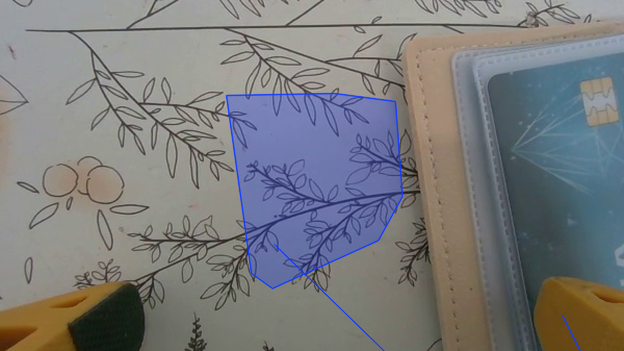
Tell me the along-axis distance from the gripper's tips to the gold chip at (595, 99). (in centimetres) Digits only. 2.3
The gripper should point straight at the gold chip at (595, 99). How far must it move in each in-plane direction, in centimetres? 6.1 right, then 4.1 up
